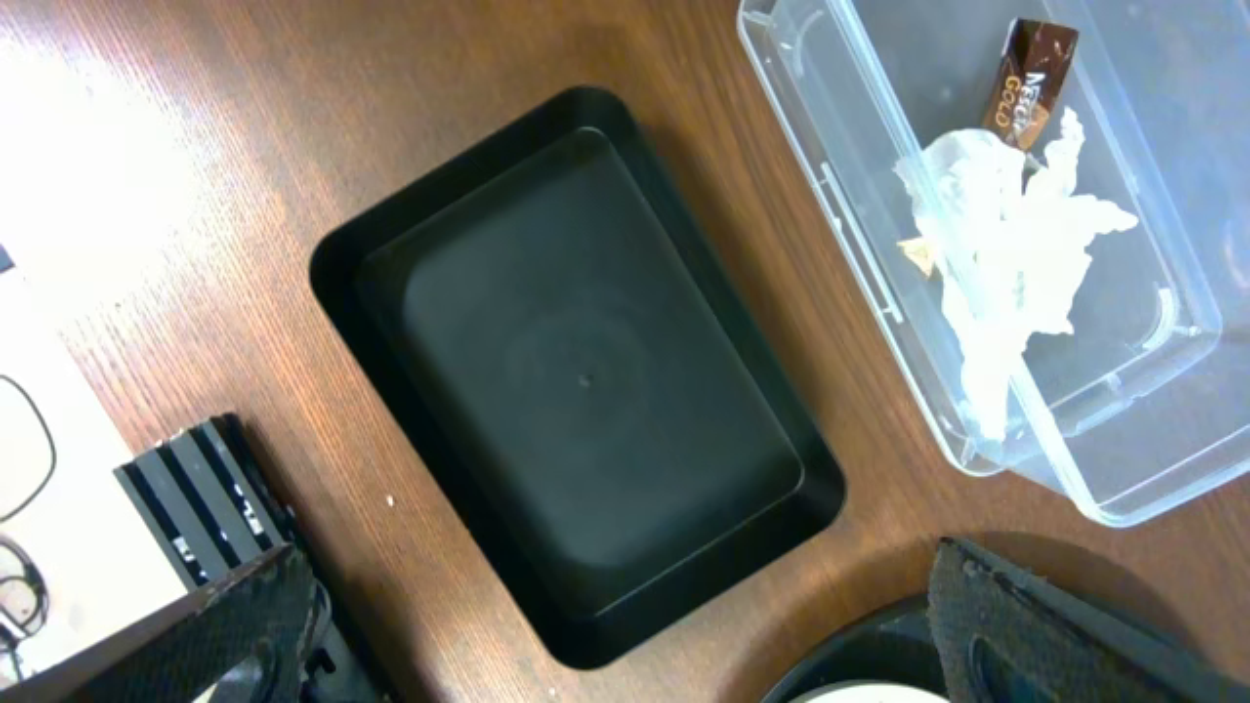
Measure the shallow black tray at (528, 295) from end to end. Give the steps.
Real size ≈ 28.3 cm
Edge pixels: (448, 165), (714, 593)
Size in pixels = √((714 − 448)² + (593 − 165)²) = 504 px
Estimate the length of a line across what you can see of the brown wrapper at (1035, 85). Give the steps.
Real size ≈ 3.4 cm
Edge pixels: (999, 73), (1059, 93)
Size in pixels = √((1059 − 999)² + (93 − 73)²) = 63 px
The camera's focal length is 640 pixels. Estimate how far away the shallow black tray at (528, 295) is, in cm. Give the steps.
Distance from the camera = focal length × real size ÷ size in pixels = 640 × 28.3 ÷ 504 = 35.9 cm
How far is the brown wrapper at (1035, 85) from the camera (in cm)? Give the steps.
Distance from the camera = focal length × real size ÷ size in pixels = 640 × 3.4 ÷ 63 = 34.5 cm
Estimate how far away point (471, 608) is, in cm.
37.1
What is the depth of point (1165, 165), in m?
0.377
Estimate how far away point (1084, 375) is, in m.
0.389
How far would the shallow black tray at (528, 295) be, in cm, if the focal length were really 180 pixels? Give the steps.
Distance from the camera = focal length × real size ÷ size in pixels = 180 × 28.3 ÷ 504 = 10.1 cm
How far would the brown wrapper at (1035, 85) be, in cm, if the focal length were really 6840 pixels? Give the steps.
Distance from the camera = focal length × real size ÷ size in pixels = 6840 × 3.4 ÷ 63 = 369.1 cm
